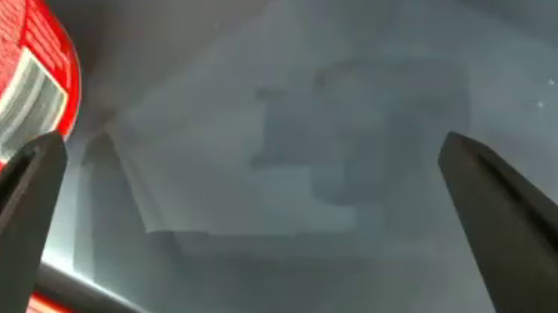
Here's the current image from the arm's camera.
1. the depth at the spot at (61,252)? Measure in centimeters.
12.8 cm
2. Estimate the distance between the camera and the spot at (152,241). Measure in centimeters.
13.2 cm
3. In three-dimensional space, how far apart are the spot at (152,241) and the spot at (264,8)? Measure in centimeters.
8.0 cm
